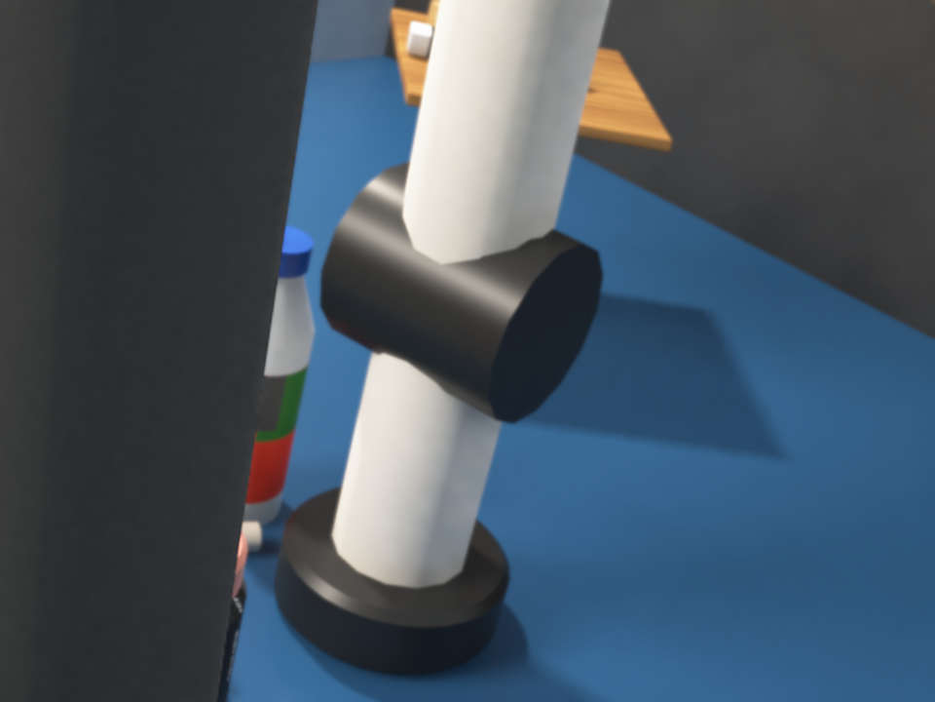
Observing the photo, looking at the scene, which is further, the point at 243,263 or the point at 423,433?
the point at 423,433

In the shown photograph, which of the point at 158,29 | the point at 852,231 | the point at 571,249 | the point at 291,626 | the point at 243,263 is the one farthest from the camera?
the point at 852,231

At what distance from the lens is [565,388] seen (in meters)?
0.954

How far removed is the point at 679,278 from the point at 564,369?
51.3 cm

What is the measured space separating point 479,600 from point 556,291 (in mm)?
156

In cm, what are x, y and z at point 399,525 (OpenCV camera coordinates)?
(-3.0, 7.6, 66.3)

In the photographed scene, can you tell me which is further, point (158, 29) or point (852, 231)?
point (852, 231)

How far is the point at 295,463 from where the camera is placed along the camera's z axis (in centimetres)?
81.1

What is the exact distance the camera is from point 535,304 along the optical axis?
1.975 ft

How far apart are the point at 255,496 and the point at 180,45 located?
54.9 centimetres

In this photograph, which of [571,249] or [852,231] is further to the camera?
[852,231]

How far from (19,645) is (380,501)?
1.335 feet

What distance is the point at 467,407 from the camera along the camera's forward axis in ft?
2.090

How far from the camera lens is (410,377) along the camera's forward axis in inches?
24.92

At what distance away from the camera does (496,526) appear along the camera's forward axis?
800 millimetres

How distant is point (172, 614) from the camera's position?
10.33 inches

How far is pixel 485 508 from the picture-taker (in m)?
0.813

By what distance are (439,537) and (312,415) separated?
0.207 meters

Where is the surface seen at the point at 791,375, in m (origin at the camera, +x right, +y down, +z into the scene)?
(0.224, 0.017, 1.044)

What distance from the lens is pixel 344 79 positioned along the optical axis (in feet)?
4.549

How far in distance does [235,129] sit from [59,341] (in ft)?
0.138

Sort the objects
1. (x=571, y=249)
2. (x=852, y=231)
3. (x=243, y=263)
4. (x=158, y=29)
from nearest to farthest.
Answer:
(x=158, y=29)
(x=243, y=263)
(x=571, y=249)
(x=852, y=231)

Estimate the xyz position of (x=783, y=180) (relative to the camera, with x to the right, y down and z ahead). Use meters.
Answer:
(0.254, -0.136, 1.215)
